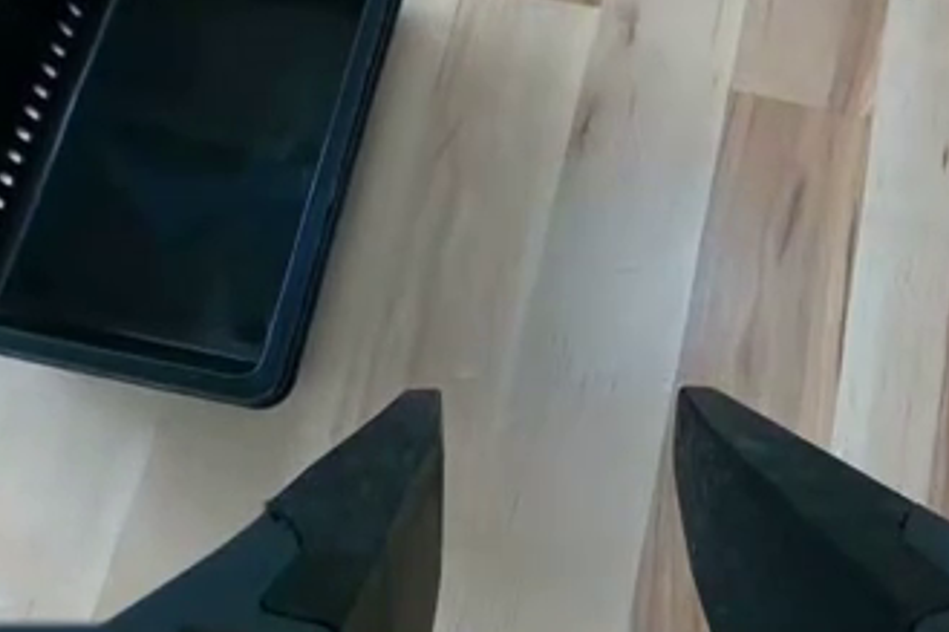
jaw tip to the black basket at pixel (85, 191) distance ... 21.2 cm.
